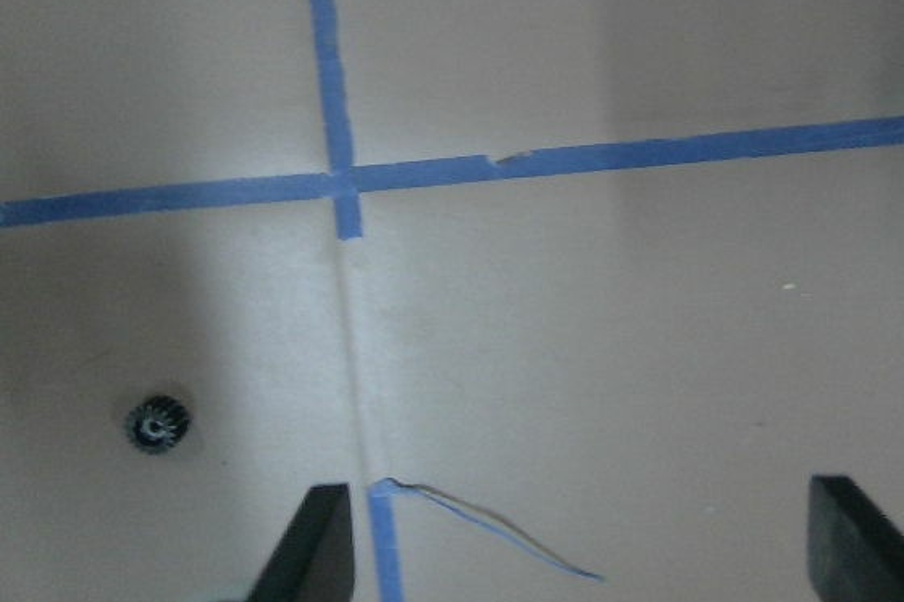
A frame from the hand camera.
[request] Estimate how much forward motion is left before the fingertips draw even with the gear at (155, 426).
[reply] 17.0 centimetres
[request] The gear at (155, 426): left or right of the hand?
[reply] Left
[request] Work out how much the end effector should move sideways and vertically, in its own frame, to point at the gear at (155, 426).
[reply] 17.5 centimetres left; 5.1 centimetres down
